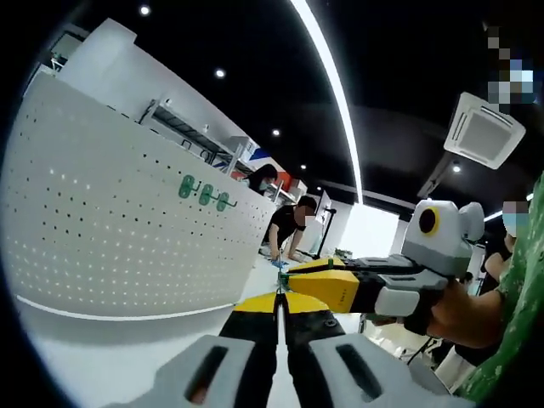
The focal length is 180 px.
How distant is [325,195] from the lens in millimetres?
2177

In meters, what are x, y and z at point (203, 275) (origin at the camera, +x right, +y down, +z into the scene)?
(-0.184, 0.166, 0.394)

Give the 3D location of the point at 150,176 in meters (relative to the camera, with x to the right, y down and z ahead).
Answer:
(-0.208, -0.053, 0.237)

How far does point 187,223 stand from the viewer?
32.6 centimetres

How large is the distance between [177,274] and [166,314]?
0.121 metres

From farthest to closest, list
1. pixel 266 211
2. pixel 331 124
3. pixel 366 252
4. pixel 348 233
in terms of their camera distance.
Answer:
pixel 348 233 → pixel 366 252 → pixel 331 124 → pixel 266 211

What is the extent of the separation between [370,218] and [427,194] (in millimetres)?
2186

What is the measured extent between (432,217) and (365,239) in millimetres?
5702

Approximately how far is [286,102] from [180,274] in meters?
3.051

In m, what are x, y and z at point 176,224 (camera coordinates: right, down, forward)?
(-0.195, 0.031, 0.304)

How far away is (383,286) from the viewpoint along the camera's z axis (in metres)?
0.099

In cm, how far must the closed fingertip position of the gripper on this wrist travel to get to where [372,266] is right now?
8.7

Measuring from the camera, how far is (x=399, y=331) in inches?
84.82

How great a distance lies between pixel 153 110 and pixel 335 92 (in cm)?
198.7

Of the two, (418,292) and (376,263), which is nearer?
(418,292)

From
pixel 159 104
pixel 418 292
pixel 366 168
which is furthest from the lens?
pixel 366 168

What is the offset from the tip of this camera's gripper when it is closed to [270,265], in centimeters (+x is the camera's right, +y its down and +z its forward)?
(-5.2, 37.7, 117.3)

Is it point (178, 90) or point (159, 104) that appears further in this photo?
point (178, 90)

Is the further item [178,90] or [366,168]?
[366,168]

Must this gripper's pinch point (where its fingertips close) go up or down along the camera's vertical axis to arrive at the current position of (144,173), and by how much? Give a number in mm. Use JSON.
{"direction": "up", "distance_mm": 106}

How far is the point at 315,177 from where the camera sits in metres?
5.666

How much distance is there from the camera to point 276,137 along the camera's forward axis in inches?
158.29

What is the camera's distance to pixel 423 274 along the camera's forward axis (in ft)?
0.346

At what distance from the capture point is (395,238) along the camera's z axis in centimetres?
475.9

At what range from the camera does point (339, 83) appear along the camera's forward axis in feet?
4.654

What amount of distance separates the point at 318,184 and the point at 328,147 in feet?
6.928

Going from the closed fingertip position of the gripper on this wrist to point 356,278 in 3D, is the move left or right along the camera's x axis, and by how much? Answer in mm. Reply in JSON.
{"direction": "right", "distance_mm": 55}
